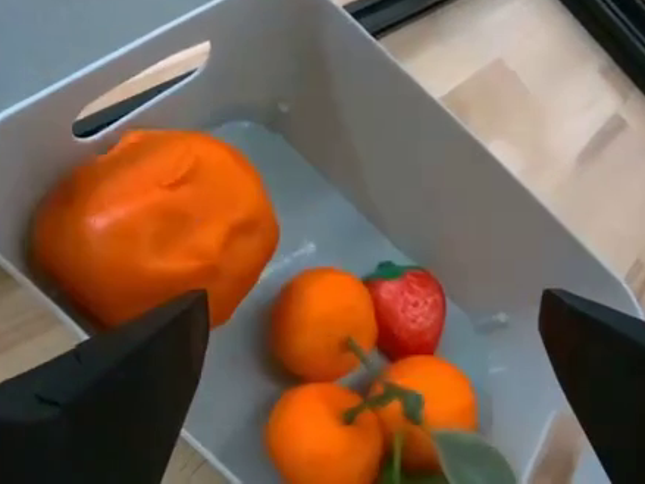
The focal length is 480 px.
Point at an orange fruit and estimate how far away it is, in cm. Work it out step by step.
Pixel: (325, 449)
Opposite edges: (265, 433), (381, 433)
Apparent span = 381 - 265 = 116 px
Real span ≈ 4.1 cm
Depth = focal length * real span / apparent span = 480 * 4.1 / 116 = 17.0 cm
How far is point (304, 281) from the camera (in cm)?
18.6
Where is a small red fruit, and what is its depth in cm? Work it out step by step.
Pixel: (407, 293)
Opposite edges: (399, 265), (418, 354)
Apparent span = sqrt((418 - 399)^2 + (354 - 265)^2) = 91 px
Real span ≈ 4.1 cm
Depth = focal length * real span / apparent span = 480 * 4.1 / 91 = 21.6 cm
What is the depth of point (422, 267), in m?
0.237
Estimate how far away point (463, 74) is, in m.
0.316
